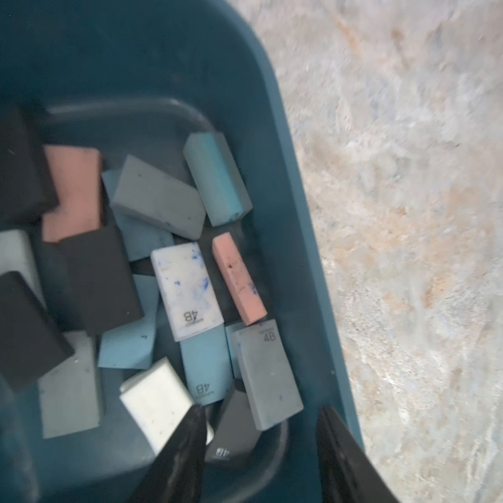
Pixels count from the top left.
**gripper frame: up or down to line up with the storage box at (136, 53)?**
up

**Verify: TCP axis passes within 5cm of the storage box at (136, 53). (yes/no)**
no

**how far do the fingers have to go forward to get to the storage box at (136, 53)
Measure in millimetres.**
93

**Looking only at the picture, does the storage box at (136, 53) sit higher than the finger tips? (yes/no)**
yes

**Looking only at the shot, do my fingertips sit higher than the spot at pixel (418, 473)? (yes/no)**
yes

